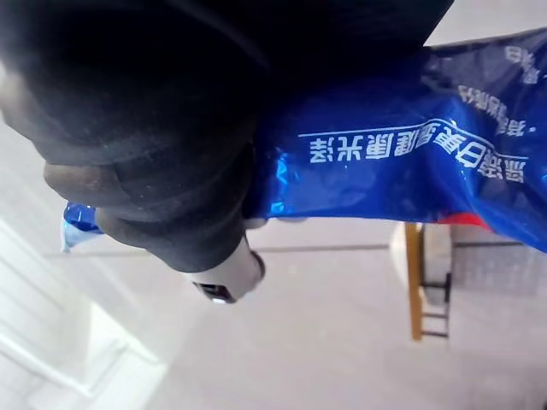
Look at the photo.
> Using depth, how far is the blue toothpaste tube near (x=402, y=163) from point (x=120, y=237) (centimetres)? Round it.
10cm.
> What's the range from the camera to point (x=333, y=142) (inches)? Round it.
3in.
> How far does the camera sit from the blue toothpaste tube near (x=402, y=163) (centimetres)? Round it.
9cm.
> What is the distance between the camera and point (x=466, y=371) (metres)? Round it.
0.60m.
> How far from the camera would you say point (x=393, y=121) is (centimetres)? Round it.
8cm.
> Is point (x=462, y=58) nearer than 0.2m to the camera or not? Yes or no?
Yes.
